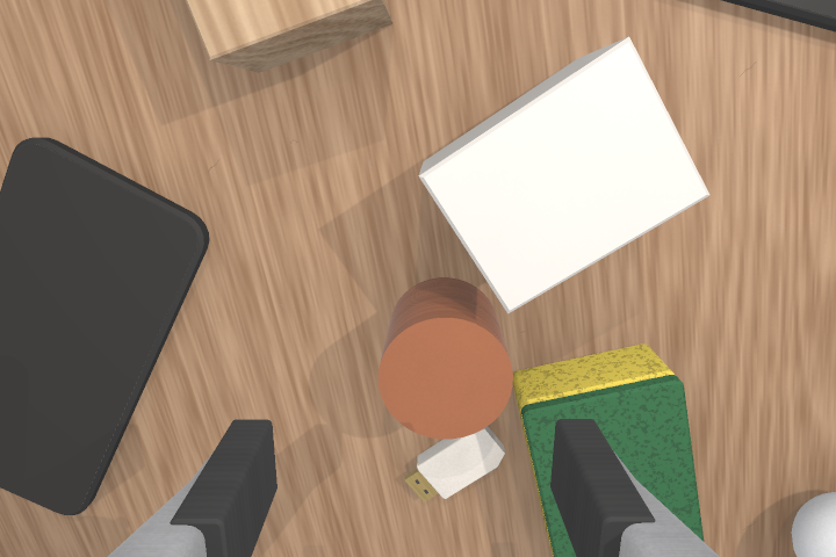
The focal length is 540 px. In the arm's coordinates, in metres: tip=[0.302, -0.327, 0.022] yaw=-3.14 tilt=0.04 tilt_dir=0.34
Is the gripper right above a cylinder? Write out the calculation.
Cylinder: pixel (445, 361)
Where the gripper would land: (421, 348)
Offset right in the picture: about 0.008 m
Offset up in the picture: about -0.004 m
Picture right, in the arm's axes = (cos(yaw), sin(yaw)) = (cos(-3.14), sin(-3.14)) = (-1.000, -0.002)
Picture up, in the arm's axes = (-sin(yaw), cos(yaw)) = (0.002, -1.000)
Move = offset right * picture right + offset up * picture up = 0.008 * (-1.000, -0.002) + (-0.004) * (0.002, -1.000) = (-0.008, 0.004) m
Target = tip + move = (0.302, -0.327) + (-0.008, 0.004) = (0.294, -0.323) m
Length of the move = sqrt((-0.008)^2 + 0.004^2) = 0.009 m
Lined up (within 0.02 m)? 0.009 < 0.02, so yes
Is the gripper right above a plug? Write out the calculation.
Plug: pixel (455, 464)
Where the gripper would land: (421, 348)
Offset right in the picture: about 0.014 m
Offset up in the picture: about -0.068 m
Picture right, in the arm's axes = (cos(yaw), sin(yaw)) = (cos(-3.14), sin(-3.14)) = (-1.000, -0.002)
Picture up, in the arm's axes = (-sin(yaw), cos(yaw)) = (0.002, -1.000)
Move = offset right * picture right + offset up * picture up = 0.014 * (-1.000, -0.002) + (-0.068) * (0.002, -1.000) = (-0.014, 0.068) m
Target = tip + move = (0.302, -0.327) + (-0.014, 0.068) = (0.288, -0.259) m
Length of the move = sqrt((-0.014)^2 + 0.068^2) = 0.069 m
Lined up (within 0.02 m)? 0.069 >= 0.02, so no
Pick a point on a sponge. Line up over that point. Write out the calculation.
Sponge: pixel (626, 418)
Where the gripper would land: (421, 348)
Offset right in the picture: about 0.072 m
Offset up in the picture: about -0.030 m
Picture right, in the arm's axes = (cos(yaw), sin(yaw)) = (cos(-3.14), sin(-3.14)) = (-1.000, -0.002)
Picture up, in the arm's axes = (-sin(yaw), cos(yaw)) = (0.002, -1.000)
Move = offset right * picture right + offset up * picture up = 0.072 * (-1.000, -0.002) + (-0.030) * (0.002, -1.000) = (-0.072, 0.030) m
Target = tip + move = (0.302, -0.327) + (-0.072, 0.030) = (0.230, -0.297) m
Length of the move = sqrt((-0.072)^2 + 0.030^2) = 0.078 m
Lined up already (within 0.02 m)? 0.078 >= 0.02, so no
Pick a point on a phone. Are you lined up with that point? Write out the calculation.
Phone: pixel (62, 325)
Where the gripper would land: (421, 348)
Offset right in the picture: about -0.143 m
Offset up in the picture: about -0.009 m, ignoring height (the point only appears above the landing spot because of the viewpoint)
Picture right, in the arm's axes = (cos(yaw), sin(yaw)) = (cos(-3.14), sin(-3.14)) = (-1.000, -0.002)
Picture up, in the arm's axes = (-sin(yaw), cos(yaw)) = (0.002, -1.000)
Move = offset right * picture right + offset up * picture up = -0.143 * (-1.000, -0.002) + (-0.009) * (0.002, -1.000) = (0.143, 0.009) m
Target = tip + move = (0.302, -0.327) + (0.143, 0.009) = (0.445, -0.318) m
Length of the move = sqrt(0.143^2 + 0.009^2) = 0.143 m
Lined up (within 0.02 m)? 0.143 >= 0.02, so no
